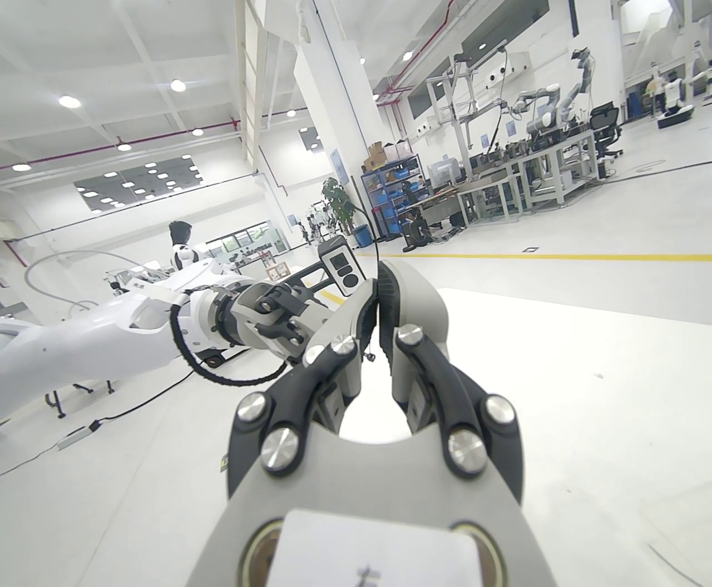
Taking depth into account, the spot at (487, 225) and the spot at (401, 288) are 4.2 m apart.
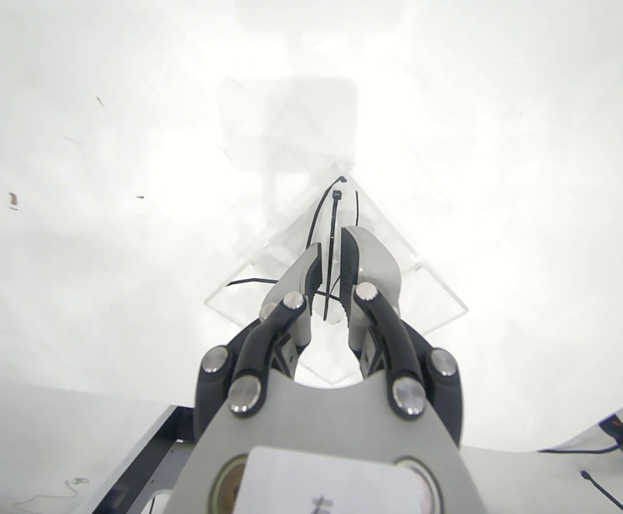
Taking depth into account, the spot at (521, 26) and the spot at (160, 331) are 0.3 m apart.
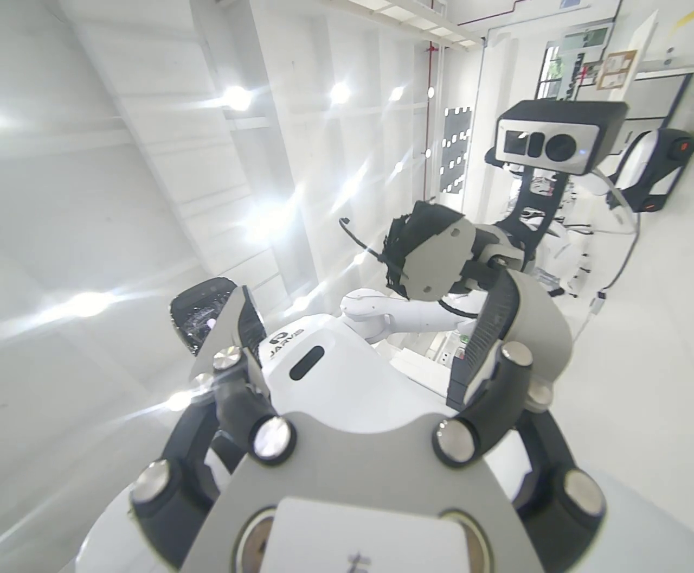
Taking depth into account, the spot at (230, 116) and the spot at (284, 84) are 1.2 m apart.
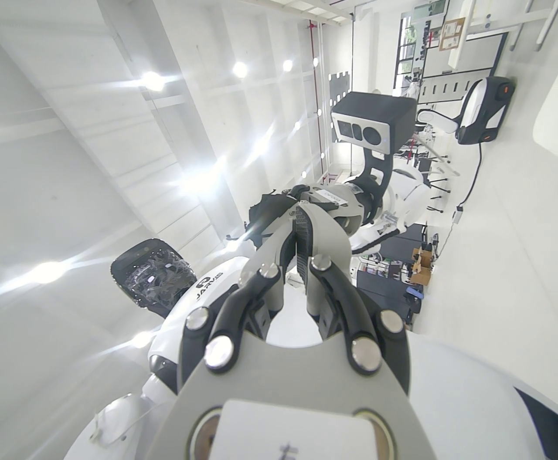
Taking depth into account, the spot at (85, 111) and the spot at (207, 194) are 2.4 m apart.
